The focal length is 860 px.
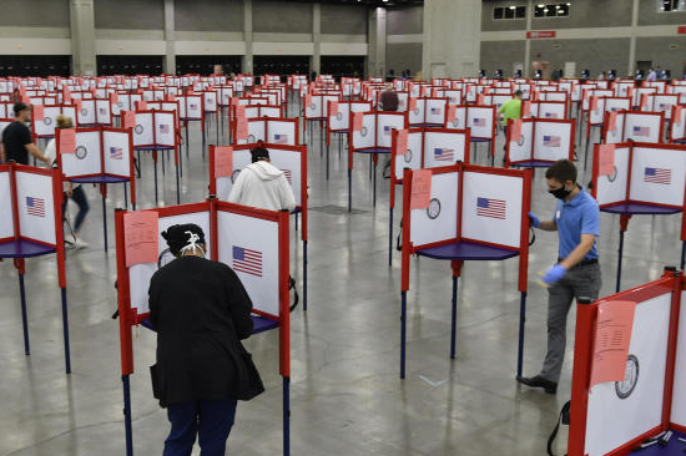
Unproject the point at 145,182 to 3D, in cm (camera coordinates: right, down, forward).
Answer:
(-421, -96, 1844)

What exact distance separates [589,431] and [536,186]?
16.0 m

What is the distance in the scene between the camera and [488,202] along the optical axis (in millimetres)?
7672

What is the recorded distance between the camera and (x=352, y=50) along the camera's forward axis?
223 feet

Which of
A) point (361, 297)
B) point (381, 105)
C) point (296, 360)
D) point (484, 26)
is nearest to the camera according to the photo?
point (296, 360)

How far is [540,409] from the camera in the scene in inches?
265

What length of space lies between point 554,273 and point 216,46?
54.3 m

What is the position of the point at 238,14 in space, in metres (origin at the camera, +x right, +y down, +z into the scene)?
(-7.04, -14.43, 59.05)

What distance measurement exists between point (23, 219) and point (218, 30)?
5237 cm

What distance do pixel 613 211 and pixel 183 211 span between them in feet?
19.2

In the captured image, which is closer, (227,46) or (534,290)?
(534,290)

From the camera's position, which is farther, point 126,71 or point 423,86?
point 126,71

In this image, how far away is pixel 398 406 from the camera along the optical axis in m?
6.77

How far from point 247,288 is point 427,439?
173 centimetres

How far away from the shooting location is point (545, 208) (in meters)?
16.0

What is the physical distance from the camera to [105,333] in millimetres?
8631

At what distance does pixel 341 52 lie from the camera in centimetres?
6701

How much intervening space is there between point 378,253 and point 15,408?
622 cm

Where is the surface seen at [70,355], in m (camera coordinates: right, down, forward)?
(-2.48, 1.16, 7.79)

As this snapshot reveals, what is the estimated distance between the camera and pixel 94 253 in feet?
39.1

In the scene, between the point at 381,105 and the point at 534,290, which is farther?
the point at 381,105

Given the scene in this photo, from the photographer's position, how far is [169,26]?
55.5 meters

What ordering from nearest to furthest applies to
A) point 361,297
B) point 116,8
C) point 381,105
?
point 361,297 < point 381,105 < point 116,8
